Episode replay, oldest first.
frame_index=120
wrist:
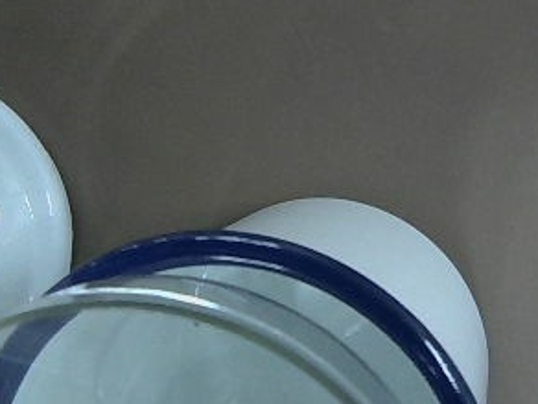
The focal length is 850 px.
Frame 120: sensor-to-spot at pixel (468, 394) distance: 6.4 inches
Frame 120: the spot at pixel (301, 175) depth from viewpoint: 10.4 inches
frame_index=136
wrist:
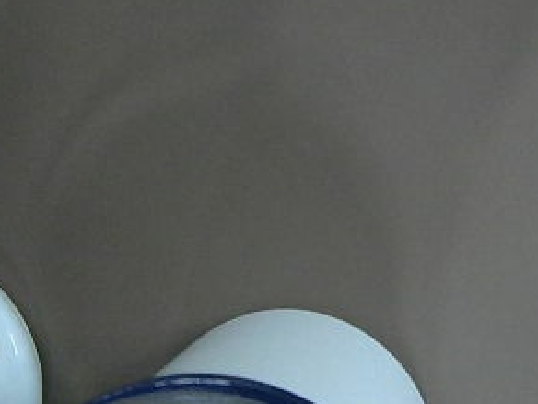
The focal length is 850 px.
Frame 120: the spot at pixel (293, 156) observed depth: 10.4 inches
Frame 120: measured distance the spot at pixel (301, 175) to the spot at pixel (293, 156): 0.3 inches
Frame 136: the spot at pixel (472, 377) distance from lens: 11.0 inches
